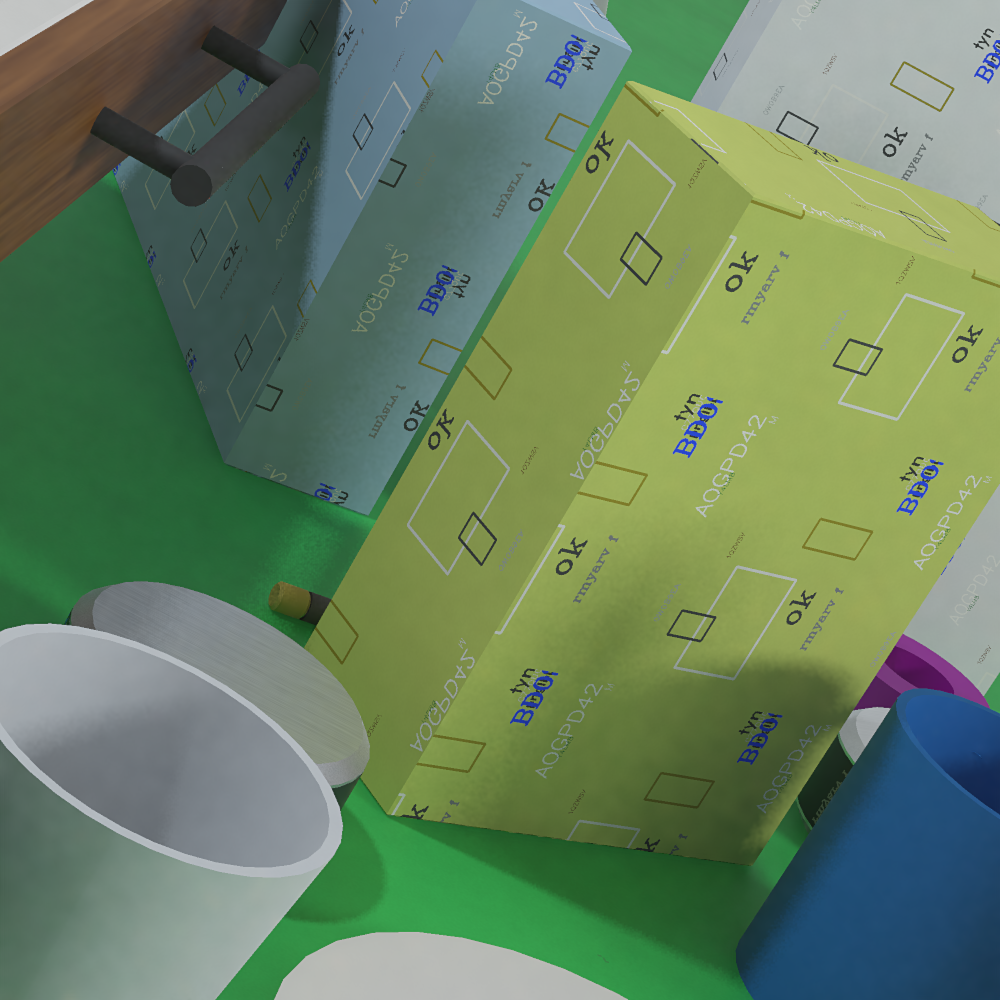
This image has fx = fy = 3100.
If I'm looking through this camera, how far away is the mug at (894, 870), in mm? Its depth is about 833 mm.
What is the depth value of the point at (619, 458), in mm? The point at (619, 458) sits about 810 mm away.
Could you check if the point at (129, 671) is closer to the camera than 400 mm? No
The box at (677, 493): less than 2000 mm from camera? Yes
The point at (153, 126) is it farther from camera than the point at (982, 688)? No
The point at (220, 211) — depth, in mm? It's about 1084 mm away.
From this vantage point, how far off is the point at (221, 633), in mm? 806 mm, roughly.
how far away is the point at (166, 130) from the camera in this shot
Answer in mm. 1164 mm.
